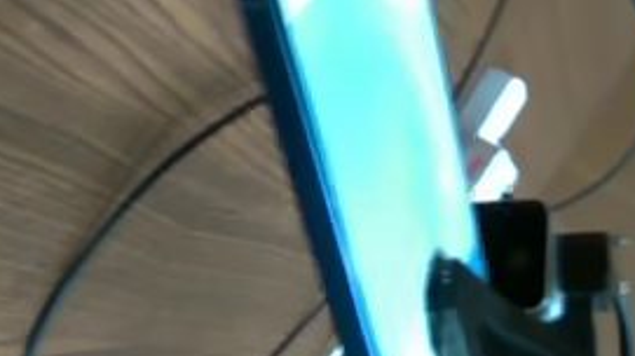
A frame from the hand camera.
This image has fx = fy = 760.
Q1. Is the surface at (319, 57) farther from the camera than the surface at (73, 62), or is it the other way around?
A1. the surface at (73, 62)

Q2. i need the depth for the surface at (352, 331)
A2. about 15.2 centimeters

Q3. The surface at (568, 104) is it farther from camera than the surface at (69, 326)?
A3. yes

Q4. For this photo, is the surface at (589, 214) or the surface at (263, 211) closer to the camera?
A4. the surface at (263, 211)

